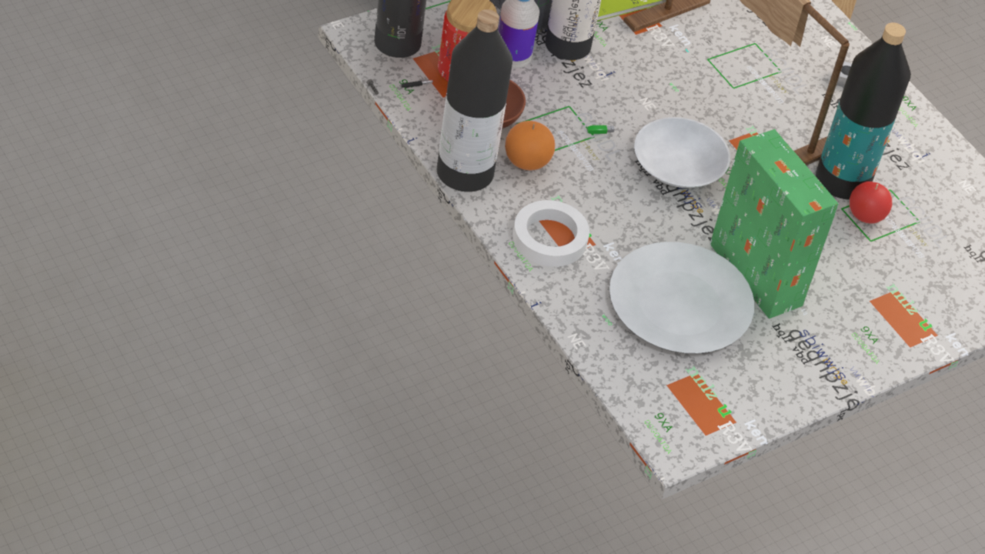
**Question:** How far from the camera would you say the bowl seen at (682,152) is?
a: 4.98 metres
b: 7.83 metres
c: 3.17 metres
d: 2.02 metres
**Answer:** c

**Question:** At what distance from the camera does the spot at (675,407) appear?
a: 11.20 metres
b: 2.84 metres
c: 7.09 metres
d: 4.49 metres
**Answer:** b

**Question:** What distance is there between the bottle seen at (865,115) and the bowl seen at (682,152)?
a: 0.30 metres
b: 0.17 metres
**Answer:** a

